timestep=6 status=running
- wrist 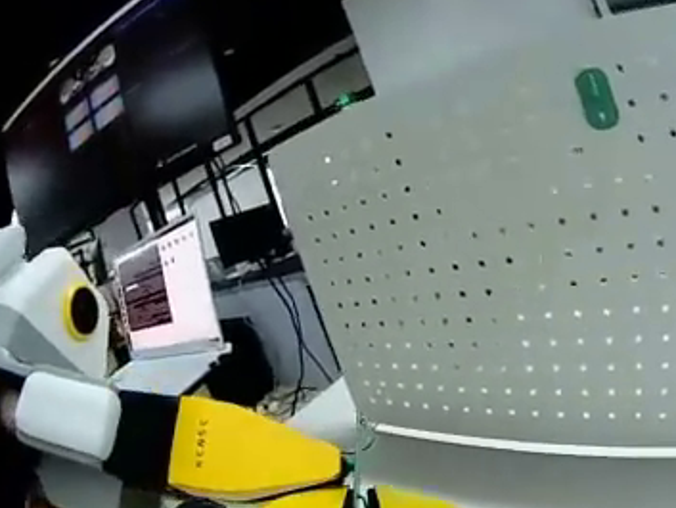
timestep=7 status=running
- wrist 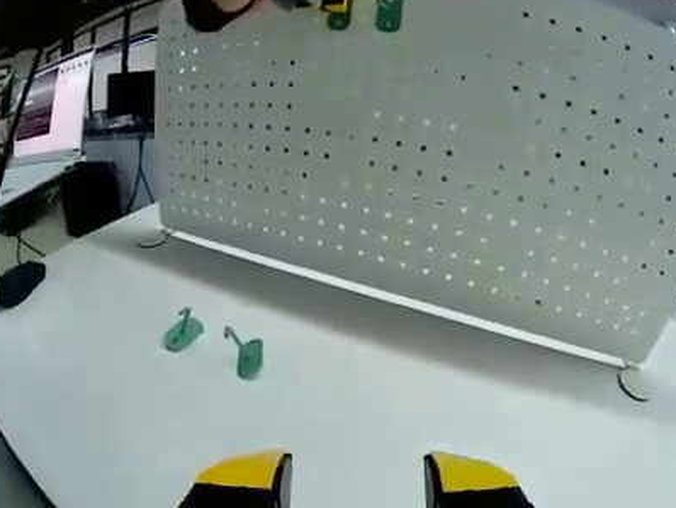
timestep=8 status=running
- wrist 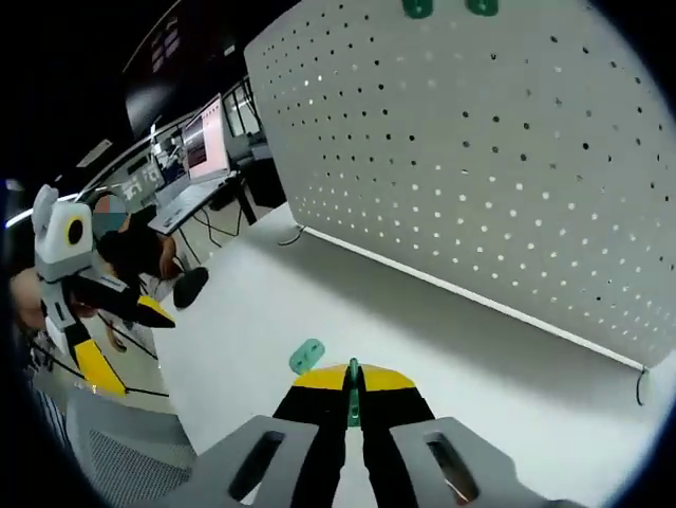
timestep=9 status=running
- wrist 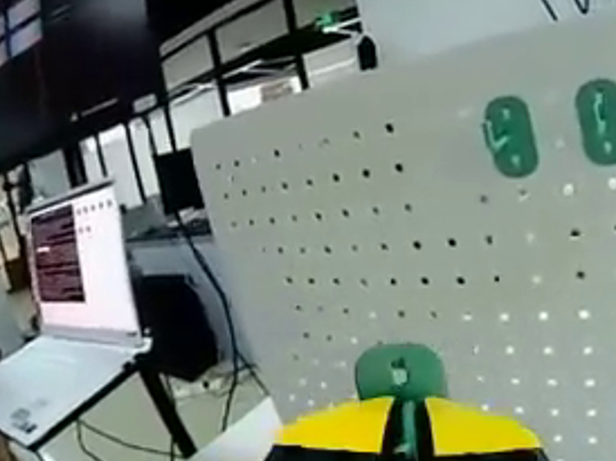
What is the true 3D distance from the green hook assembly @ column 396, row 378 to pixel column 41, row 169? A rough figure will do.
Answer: 4292 mm.
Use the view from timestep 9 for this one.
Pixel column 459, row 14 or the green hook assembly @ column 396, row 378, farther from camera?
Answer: Pixel column 459, row 14.
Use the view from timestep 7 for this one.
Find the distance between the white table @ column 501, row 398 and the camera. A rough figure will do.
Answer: 280 mm.
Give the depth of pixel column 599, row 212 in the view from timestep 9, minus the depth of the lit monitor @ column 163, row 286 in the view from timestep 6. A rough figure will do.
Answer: -524 mm.
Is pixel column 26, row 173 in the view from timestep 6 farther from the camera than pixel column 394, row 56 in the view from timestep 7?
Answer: Yes.
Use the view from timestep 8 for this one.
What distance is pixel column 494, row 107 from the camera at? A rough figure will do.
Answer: 112 mm.
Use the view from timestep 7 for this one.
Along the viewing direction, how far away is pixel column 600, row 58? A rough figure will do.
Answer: 225 mm.
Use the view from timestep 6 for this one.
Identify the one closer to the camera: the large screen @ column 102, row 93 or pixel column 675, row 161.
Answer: Pixel column 675, row 161.
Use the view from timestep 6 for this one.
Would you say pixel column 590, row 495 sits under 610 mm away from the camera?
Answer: Yes.
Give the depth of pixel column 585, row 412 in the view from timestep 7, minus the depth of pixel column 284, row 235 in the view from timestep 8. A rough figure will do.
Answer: -183 mm.
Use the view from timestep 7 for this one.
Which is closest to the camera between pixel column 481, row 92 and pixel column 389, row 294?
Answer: Pixel column 481, row 92.
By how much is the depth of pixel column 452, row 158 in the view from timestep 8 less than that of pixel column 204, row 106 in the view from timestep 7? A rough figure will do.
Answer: 256 mm.
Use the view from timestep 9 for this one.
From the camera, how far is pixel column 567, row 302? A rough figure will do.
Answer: 246 mm.
